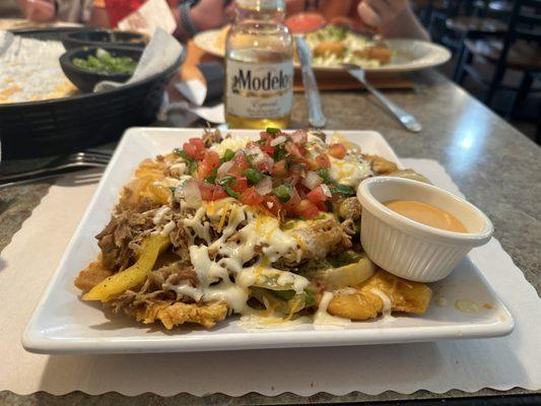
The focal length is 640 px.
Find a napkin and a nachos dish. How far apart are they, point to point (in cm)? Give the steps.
Napkin: pixel (151, 59), depth ≈ 52.3 cm
Nachos dish: pixel (246, 238), depth ≈ 33.2 cm
Offset across the image ≈ 16.0 cm
Depth offset = 52.3 − 33.2 = 19.1 cm
Distance = √(offset across the image² + depth offset²) = √(16.0² + 19.1²) = 24.9 cm
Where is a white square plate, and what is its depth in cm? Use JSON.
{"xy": [128, 335], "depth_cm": 30.0}
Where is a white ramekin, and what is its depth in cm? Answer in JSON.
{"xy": [415, 237], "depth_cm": 31.9}
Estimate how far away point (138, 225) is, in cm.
34.7
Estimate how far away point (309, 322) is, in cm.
32.0
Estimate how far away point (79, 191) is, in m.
0.443
